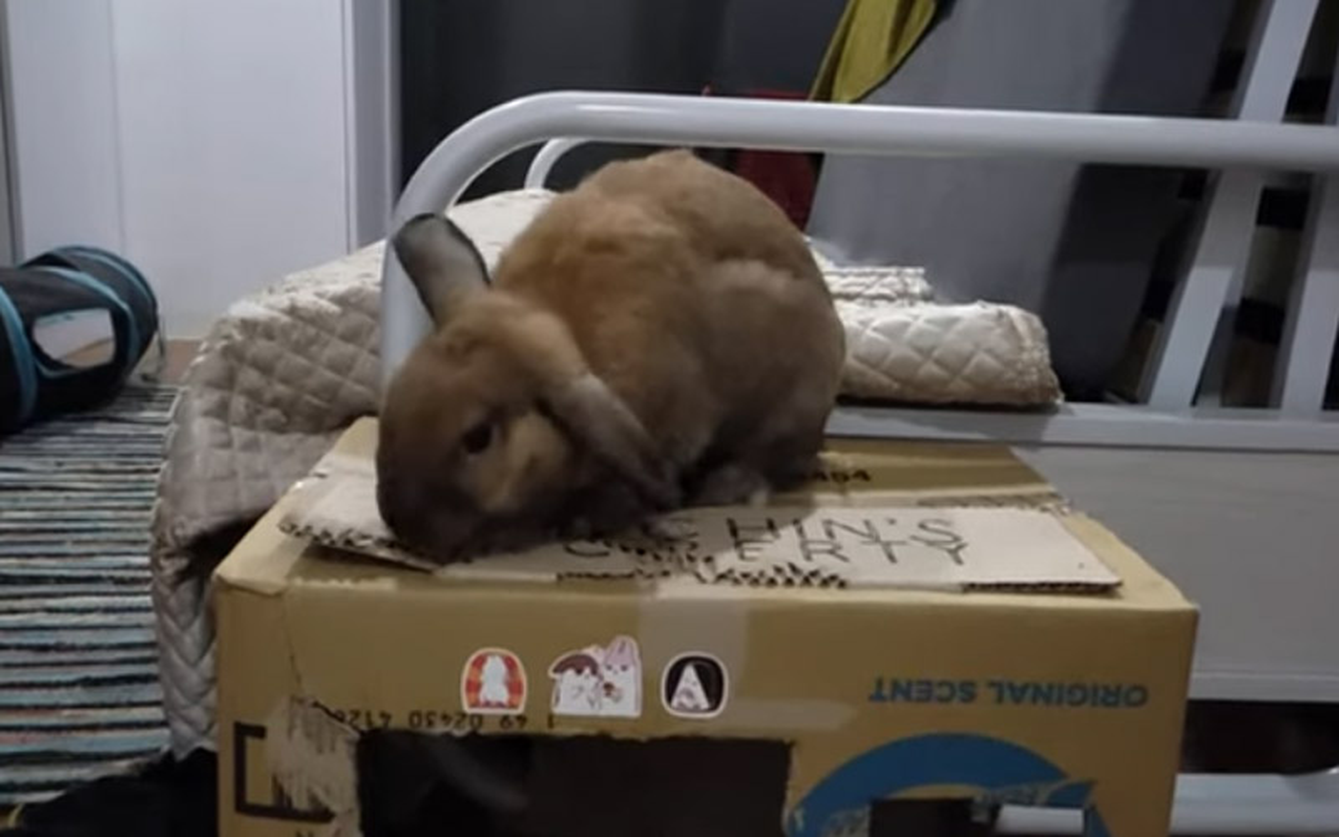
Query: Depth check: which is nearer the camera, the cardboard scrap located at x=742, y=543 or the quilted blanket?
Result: the cardboard scrap
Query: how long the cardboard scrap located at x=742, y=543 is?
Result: roughly 0.47 m
